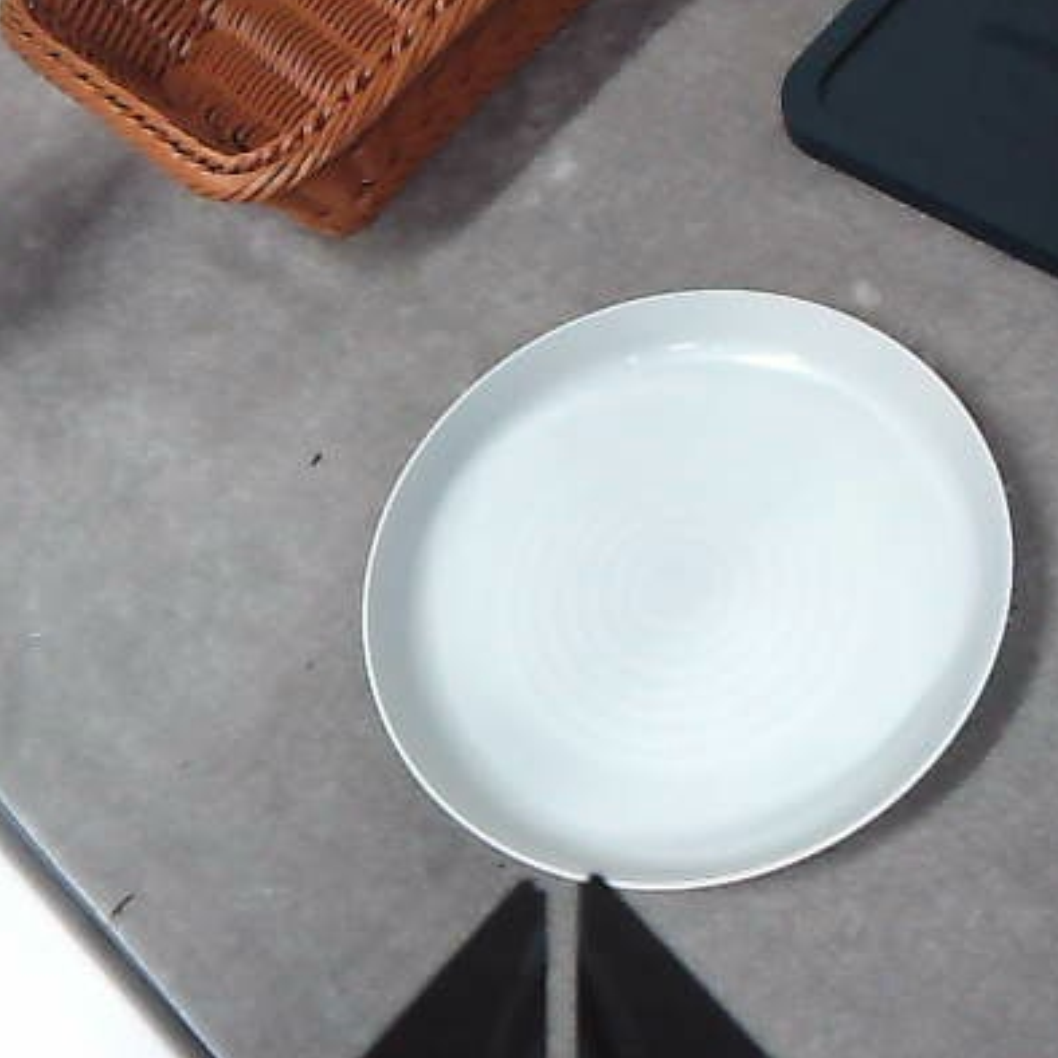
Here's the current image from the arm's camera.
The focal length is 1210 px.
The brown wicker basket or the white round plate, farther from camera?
The brown wicker basket.
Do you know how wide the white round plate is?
7.2 inches.
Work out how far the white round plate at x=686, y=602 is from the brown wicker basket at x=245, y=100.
11.5 inches.
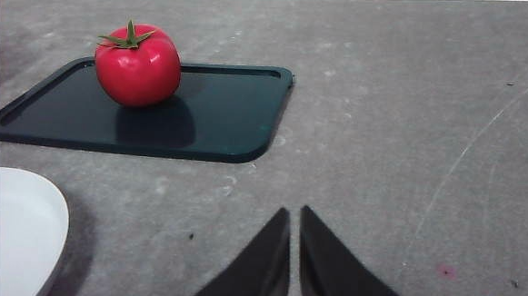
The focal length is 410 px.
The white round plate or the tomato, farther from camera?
The tomato.
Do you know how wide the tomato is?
3.0 inches.
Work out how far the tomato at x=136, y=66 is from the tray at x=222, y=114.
3.4 inches.
